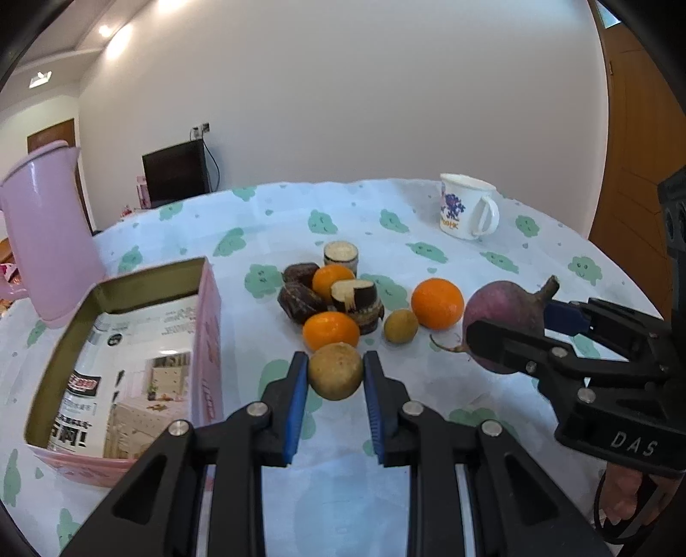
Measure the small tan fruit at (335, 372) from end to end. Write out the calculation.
Physical span ~ 2.5 cm
Edges: (335, 343), (335, 400)
Span in the image = 400 - 343 = 57 px
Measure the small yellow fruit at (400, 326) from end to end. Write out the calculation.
Physical span ~ 2.7 cm
Edges: (383, 326), (418, 326)
Span in the image = 418 - 383 = 35 px
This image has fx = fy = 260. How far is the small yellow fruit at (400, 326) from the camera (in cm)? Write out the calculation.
Distance from the camera = focal length * physical span / span in the image = 260 * 2.7 / 35 = 20.1 cm
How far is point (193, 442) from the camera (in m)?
0.062
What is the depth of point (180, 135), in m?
1.462
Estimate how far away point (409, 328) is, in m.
0.195
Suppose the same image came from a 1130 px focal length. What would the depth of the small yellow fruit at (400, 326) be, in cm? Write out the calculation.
Distance from the camera = focal length * physical span / span in the image = 1130 * 2.7 / 35 = 87.2 cm
